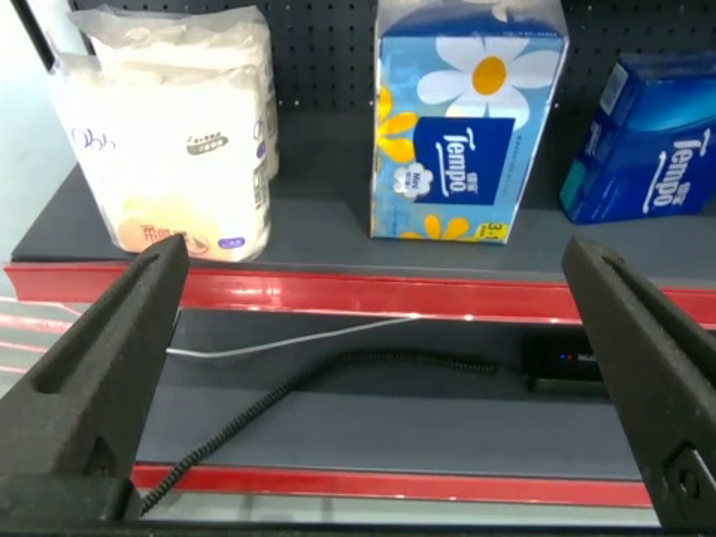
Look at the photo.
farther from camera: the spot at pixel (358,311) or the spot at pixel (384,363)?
The spot at pixel (384,363)
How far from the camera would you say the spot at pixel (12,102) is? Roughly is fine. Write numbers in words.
One hundred fifty-five centimetres
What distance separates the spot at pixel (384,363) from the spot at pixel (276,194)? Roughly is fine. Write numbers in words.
Forty-two centimetres
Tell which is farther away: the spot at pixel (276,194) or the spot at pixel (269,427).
The spot at pixel (269,427)
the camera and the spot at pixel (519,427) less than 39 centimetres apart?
No
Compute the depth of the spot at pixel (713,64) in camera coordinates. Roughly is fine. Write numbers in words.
Forty-two centimetres
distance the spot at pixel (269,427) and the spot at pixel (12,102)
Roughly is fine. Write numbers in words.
One hundred forty-eight centimetres
